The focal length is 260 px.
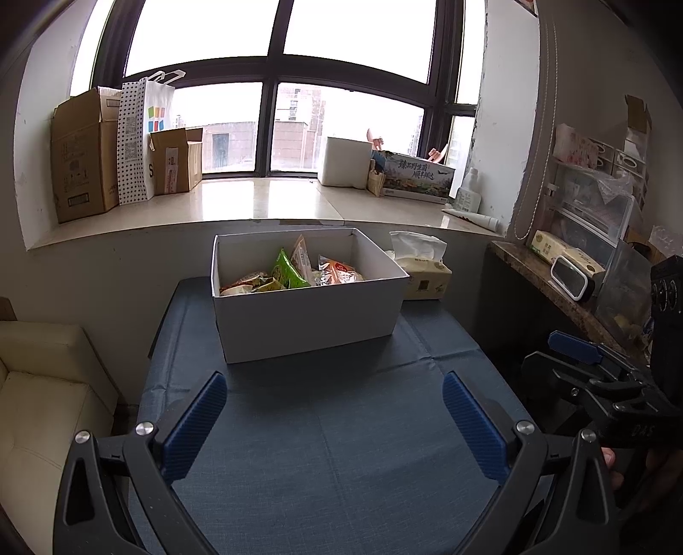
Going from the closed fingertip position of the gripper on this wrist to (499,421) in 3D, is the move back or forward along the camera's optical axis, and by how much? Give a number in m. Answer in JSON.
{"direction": "back", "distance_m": 0.059}

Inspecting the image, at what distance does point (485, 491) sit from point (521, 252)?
694 millimetres

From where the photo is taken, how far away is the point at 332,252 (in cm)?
55.0

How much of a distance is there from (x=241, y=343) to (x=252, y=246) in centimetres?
21.2

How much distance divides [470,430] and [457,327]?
46.0 cm

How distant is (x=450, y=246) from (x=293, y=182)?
1.892 ft

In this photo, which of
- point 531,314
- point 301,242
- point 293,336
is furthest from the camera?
point 531,314

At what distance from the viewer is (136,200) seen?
590 mm

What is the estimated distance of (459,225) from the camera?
0.703 m

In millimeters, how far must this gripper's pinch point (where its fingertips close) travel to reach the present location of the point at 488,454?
85

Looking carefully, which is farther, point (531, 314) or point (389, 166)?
point (531, 314)

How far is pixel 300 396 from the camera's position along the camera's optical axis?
33.2 centimetres

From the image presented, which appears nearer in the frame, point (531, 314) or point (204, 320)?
point (204, 320)

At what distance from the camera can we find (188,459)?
2.75 inches

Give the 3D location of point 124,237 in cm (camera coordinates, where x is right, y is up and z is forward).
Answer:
(-46.5, 12.9, 42.5)

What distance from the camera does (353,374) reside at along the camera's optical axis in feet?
1.232

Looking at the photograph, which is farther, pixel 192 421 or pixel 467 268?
pixel 467 268

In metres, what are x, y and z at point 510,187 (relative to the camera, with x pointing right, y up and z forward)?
(0.555, 0.348, 0.651)

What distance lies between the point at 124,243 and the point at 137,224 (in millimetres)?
52

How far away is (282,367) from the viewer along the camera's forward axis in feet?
1.211

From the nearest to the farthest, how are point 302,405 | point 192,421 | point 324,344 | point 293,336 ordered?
point 192,421 < point 302,405 < point 293,336 < point 324,344

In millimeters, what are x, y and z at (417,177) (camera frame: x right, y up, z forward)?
(287, 425, 842)

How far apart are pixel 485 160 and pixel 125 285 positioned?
3.804ft

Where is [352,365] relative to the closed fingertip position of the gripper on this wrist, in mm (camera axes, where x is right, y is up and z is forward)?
(24, -71, 260)

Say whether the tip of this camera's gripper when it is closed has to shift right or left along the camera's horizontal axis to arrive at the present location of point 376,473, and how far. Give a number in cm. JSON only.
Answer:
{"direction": "right", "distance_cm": 4.6}

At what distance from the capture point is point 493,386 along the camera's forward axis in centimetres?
37.2

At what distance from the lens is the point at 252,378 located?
1.128 feet
